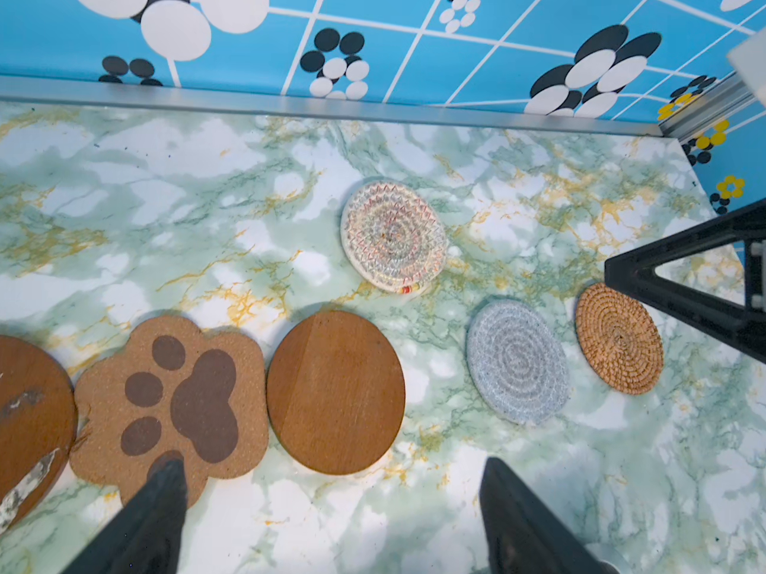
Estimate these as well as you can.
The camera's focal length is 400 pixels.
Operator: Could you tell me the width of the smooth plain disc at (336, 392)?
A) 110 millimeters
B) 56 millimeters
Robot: A) 110 millimeters
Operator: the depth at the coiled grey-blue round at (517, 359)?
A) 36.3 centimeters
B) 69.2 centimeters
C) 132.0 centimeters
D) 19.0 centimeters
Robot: A) 36.3 centimeters
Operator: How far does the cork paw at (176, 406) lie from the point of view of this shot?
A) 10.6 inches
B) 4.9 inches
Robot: A) 10.6 inches
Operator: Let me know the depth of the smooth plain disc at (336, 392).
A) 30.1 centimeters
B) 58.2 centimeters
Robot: A) 30.1 centimeters
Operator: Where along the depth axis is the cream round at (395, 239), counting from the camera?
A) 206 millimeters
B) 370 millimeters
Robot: B) 370 millimeters
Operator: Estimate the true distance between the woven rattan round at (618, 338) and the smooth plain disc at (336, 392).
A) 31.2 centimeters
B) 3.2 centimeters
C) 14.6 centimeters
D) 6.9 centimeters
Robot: A) 31.2 centimeters
